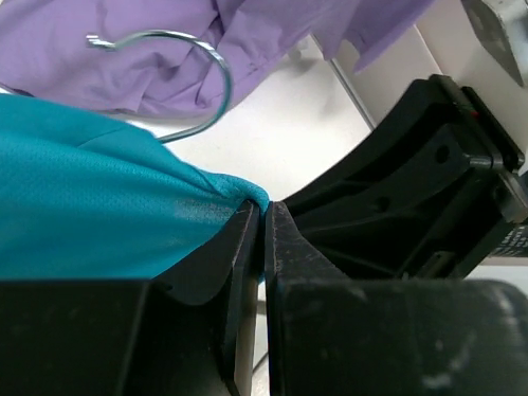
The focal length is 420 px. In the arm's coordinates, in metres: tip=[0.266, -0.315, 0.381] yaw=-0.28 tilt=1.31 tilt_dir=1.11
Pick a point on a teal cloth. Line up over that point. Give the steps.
Teal cloth: pixel (54, 191)
Where the gripper would land: (77, 281)
Offset right in the image ≈ -0.064 m
Offset up in the image ≈ 0.005 m
Image right, in the arm's axes = (cos(yaw), sin(yaw)) = (cos(-0.28), sin(-0.28)) = (0.961, -0.276)
Image up, in the arm's axes = (-sin(yaw), cos(yaw)) = (0.276, 0.961)
Move = offset right × image right + offset up × image up = -0.064 × (0.961, -0.276) + 0.005 × (0.276, 0.961) = (-0.060, 0.022) m
Target = tip + move = (0.266, -0.315) + (-0.060, 0.022) = (0.206, -0.293) m
Distance to move = √((-0.060)² + 0.022²) = 0.064 m
Already lined up (within 0.02 m)? 0.064 ≥ 0.02, so no
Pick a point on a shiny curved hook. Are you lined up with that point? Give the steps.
Shiny curved hook: pixel (98, 42)
Where the gripper would land: (77, 281)
Offset right in the image ≈ -0.024 m (as if seen from straight overhead; perspective puts the point's pixel right of the landing spot)
Offset up in the image ≈ 0.272 m
Image right, in the arm's axes = (cos(yaw), sin(yaw)) = (cos(-0.28), sin(-0.28)) = (0.961, -0.276)
Image up, in the arm's axes = (-sin(yaw), cos(yaw)) = (0.276, 0.961)
Move = offset right × image right + offset up × image up = -0.024 × (0.961, -0.276) + 0.272 × (0.276, 0.961) = (0.052, 0.268) m
Target = tip + move = (0.266, -0.315) + (0.052, 0.268) = (0.318, -0.047) m
Distance to move = √(0.052² + 0.268²) = 0.273 m
Lined up (within 0.02 m)? 0.273 ≥ 0.02, so no
